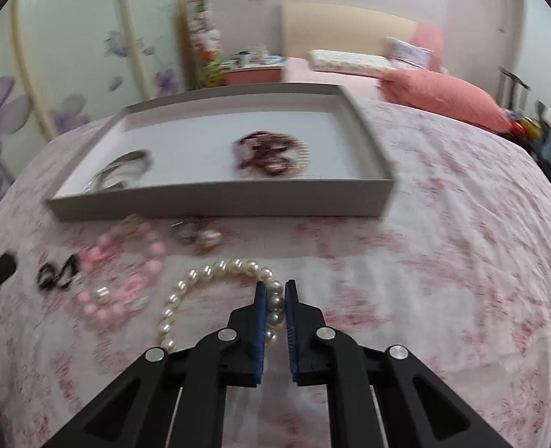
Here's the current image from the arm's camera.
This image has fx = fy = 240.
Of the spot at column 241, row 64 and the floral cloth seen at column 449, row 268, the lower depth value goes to the floral cloth seen at column 449, row 268.
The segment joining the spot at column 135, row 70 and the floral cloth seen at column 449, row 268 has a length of 1.717 meters.
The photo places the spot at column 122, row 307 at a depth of 0.113 meters.
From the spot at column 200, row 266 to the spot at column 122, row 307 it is 0.057 meters.
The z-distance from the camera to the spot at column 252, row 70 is 1.563 meters.
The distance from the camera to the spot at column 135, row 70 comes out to 1.070 meters.
